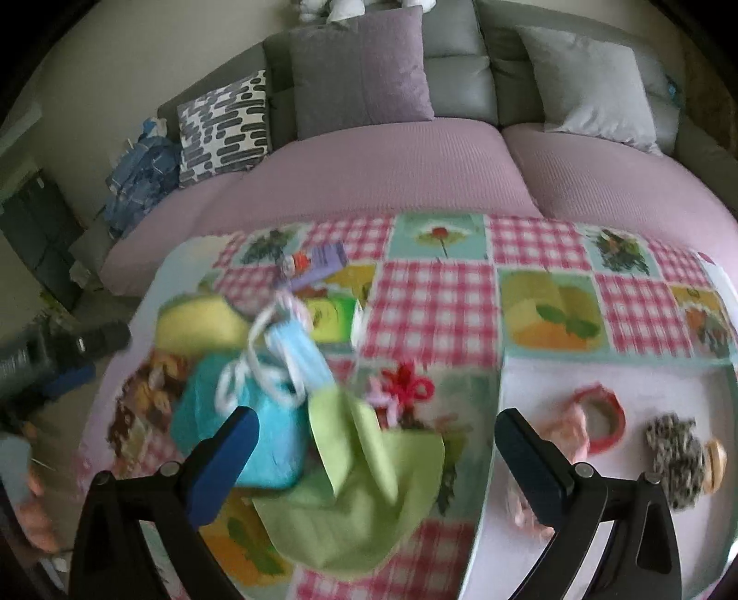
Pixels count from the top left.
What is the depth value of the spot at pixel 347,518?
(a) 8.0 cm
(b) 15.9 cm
(b) 15.9 cm
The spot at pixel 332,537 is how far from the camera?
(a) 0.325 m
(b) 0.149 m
(b) 0.149 m
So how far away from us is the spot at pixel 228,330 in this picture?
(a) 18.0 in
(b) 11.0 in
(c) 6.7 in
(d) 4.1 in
(c) 6.7 in
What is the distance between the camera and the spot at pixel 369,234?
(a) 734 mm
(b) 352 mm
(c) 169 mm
(b) 352 mm
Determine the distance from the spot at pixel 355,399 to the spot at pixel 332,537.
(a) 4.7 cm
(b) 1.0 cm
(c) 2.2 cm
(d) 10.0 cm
(d) 10.0 cm
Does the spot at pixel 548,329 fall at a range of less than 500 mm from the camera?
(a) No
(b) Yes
(b) Yes
